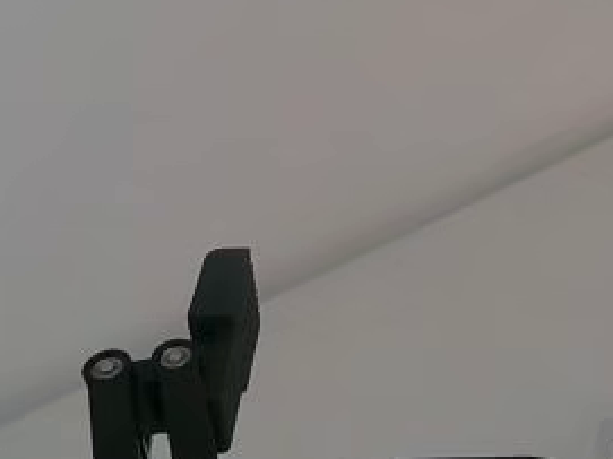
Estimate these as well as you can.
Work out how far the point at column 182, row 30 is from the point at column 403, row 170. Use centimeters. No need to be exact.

14

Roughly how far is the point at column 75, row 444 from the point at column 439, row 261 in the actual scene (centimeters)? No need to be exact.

18

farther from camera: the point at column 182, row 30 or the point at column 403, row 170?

point at column 403, row 170

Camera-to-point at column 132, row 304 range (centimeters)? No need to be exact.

44

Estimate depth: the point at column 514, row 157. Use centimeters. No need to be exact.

50

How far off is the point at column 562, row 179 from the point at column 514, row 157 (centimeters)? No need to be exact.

3

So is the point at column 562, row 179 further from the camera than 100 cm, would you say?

No.

